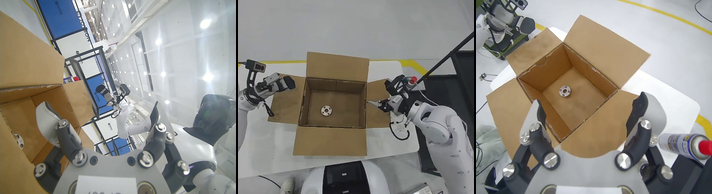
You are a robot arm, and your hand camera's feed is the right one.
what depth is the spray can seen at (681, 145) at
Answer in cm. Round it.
25 centimetres
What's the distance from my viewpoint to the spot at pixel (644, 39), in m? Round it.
1.38 metres
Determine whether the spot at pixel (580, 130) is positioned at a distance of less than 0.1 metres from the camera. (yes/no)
no
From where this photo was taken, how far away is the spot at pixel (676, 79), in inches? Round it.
43 inches
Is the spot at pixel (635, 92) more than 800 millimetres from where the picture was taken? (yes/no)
no
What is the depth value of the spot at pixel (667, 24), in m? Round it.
1.46 metres
